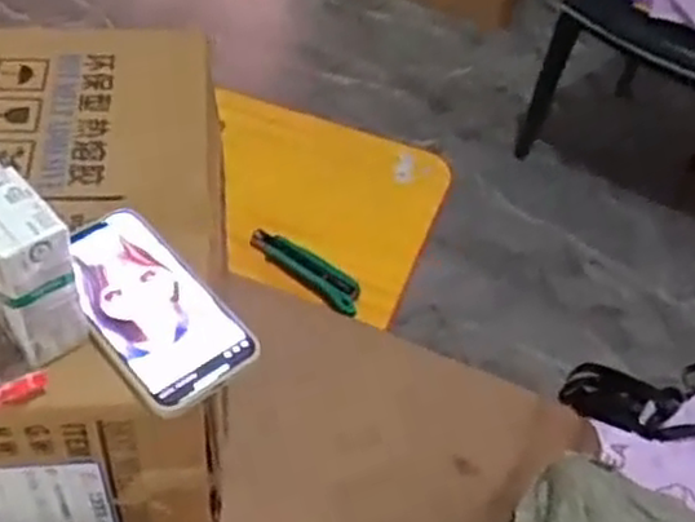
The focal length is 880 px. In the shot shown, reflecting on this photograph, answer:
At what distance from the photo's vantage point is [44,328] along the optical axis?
1.714 ft

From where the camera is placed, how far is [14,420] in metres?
0.530

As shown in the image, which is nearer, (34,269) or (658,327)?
(34,269)

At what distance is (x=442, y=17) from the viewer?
2073mm

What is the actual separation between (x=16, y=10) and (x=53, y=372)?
199.3cm

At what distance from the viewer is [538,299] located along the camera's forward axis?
5.661 feet

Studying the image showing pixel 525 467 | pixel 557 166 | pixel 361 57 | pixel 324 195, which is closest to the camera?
pixel 525 467

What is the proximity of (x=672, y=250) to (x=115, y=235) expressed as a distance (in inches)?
51.70

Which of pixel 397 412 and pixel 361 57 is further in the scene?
pixel 361 57

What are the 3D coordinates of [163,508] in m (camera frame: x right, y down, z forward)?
(-0.134, 0.180, 0.631)

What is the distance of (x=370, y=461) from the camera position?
79.5cm

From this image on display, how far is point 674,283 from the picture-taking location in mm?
1660

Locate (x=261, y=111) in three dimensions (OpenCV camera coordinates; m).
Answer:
(-0.110, -0.190, 1.124)

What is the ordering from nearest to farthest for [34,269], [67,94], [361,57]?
[34,269] < [67,94] < [361,57]

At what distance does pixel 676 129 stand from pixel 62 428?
142.9 cm

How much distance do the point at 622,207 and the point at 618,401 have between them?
2.799 ft

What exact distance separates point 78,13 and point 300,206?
1235mm

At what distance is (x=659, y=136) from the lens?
1713mm

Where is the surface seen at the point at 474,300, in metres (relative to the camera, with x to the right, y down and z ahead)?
(0.251, 0.079, 1.760)

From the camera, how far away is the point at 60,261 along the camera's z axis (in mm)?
492

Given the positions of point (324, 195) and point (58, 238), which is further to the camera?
point (324, 195)

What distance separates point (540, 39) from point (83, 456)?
155.8 cm

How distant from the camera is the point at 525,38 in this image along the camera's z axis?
1.927 meters
